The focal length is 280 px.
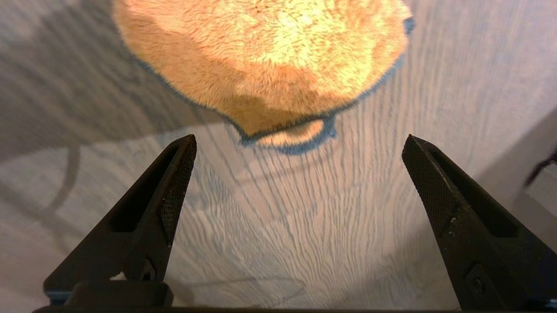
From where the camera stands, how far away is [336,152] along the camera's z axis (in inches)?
9.52

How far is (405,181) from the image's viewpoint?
310 millimetres

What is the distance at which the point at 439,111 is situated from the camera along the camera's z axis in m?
0.247

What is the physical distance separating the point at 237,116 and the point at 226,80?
27 mm

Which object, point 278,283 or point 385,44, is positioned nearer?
point 385,44

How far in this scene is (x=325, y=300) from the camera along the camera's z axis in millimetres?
504

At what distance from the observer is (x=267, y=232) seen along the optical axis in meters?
0.291

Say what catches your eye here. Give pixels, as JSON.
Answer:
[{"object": "cloth", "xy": [278, 74]}]

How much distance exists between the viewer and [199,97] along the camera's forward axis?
163 mm

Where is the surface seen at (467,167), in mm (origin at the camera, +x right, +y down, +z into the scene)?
(221, 12, 329)

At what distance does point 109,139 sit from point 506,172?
1.482 feet

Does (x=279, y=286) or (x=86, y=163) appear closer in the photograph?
(x=86, y=163)

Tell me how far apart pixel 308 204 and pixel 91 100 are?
0.654ft

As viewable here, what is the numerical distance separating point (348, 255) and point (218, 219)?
22.7 cm

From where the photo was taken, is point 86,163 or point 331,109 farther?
point 331,109

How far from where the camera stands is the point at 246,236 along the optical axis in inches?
11.23

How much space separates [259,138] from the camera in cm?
20.1

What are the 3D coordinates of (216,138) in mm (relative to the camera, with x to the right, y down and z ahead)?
(-43, -13, 192)
